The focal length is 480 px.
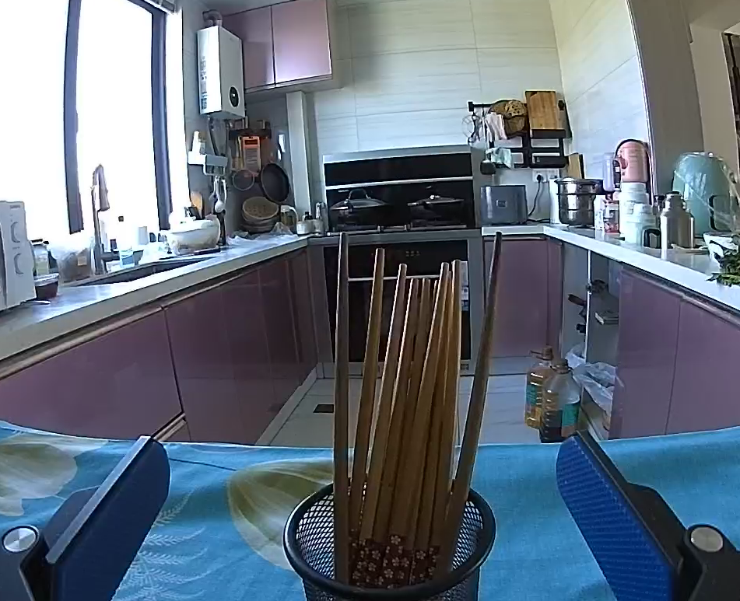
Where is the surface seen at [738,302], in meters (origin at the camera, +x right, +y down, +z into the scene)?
(0.608, 0.000, 0.615)

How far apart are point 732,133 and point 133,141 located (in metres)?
3.713

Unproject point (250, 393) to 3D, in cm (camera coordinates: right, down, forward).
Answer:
(-44.7, 34.8, 173.6)

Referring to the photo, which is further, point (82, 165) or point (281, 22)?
point (281, 22)

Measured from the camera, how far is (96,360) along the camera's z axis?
887 mm

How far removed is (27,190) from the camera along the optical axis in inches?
53.45

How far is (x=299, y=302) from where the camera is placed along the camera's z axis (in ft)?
8.053

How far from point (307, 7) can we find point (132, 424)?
8.369 ft

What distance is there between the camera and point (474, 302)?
7.928ft

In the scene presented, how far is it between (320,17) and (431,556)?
293.8cm

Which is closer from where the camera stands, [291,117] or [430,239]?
[430,239]

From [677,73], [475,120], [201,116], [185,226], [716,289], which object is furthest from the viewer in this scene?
[475,120]

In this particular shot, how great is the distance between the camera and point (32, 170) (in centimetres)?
137.4

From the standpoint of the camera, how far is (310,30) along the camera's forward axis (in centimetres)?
251.1

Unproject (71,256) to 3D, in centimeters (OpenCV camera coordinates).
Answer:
(-100.5, -15.3, 138.1)

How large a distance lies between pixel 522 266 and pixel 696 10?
2248 millimetres

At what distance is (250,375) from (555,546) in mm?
1571

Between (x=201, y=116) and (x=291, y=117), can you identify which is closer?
(x=201, y=116)

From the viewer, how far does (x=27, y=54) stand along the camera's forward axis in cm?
125.2

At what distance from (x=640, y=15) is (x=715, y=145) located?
167.9 cm

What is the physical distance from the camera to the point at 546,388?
1.737m

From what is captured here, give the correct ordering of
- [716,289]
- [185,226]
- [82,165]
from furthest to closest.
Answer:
[185,226]
[82,165]
[716,289]

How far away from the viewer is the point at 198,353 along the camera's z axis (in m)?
1.352
